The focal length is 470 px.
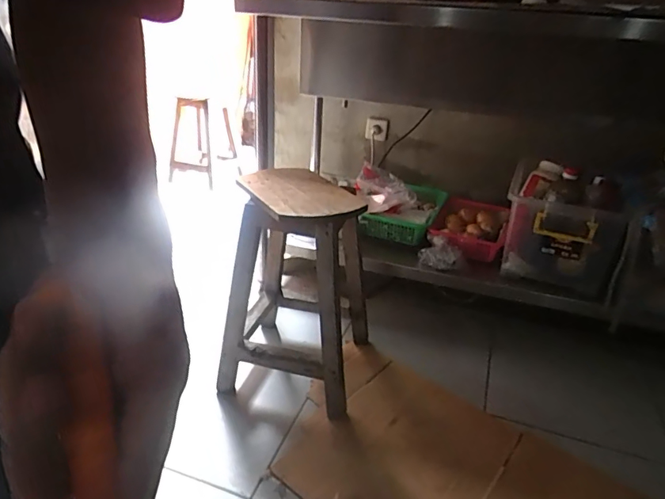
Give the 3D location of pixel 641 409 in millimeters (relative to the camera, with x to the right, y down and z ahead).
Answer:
(726, 377, 1104)

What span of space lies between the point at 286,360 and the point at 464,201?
2.841 ft

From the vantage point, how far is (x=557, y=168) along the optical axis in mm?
1316

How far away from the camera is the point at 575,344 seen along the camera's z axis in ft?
4.006

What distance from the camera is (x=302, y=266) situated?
1607mm

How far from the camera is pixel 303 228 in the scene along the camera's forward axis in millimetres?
932

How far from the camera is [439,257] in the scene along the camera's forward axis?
1316 mm

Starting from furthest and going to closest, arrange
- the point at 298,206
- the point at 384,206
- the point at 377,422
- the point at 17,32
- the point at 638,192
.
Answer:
the point at 384,206 → the point at 638,192 → the point at 377,422 → the point at 298,206 → the point at 17,32

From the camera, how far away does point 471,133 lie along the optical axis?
156.5 centimetres

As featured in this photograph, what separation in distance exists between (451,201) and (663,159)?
0.604m

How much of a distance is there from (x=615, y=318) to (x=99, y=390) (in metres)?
1.228

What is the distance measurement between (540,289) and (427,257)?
1.035 feet

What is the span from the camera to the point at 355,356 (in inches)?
48.70

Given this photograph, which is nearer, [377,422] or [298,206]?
[298,206]

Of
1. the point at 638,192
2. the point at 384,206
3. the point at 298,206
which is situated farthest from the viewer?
the point at 384,206

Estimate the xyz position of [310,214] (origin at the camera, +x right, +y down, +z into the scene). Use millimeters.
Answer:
(-40, -65, 873)

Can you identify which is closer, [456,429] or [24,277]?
[24,277]

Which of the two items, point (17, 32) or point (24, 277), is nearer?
point (17, 32)

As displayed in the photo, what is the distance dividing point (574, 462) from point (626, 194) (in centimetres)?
68.1

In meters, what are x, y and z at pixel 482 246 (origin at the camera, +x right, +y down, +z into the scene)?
(0.431, -0.008, 1.349)

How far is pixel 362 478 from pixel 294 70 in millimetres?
1358

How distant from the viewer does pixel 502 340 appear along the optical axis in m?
1.307

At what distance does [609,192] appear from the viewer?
4.165 ft
